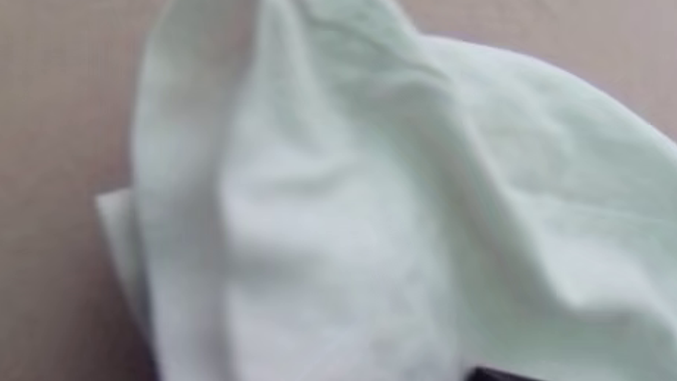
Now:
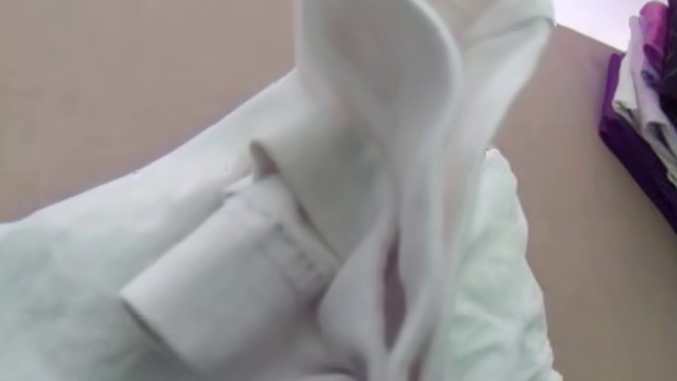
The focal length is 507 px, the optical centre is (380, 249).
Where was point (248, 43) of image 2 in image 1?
[644, 16]
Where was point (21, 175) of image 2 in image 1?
hidden
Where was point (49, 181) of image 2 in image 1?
hidden
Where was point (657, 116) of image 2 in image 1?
out of view
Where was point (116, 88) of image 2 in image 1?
[571, 11]
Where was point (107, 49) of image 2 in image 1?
out of view
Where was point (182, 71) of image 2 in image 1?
[613, 20]
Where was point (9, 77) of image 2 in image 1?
out of view
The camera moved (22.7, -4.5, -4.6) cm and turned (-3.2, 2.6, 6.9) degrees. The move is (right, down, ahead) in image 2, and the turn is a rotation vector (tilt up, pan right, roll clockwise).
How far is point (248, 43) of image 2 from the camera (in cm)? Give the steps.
In image 1: (644, 16)
Lens distortion: too large to triangulate
Depth by eye ≈ 31.5 cm
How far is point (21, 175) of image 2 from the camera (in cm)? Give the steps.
In image 1: hidden, so can't triangulate
Depth by eye ≈ 22.5 cm
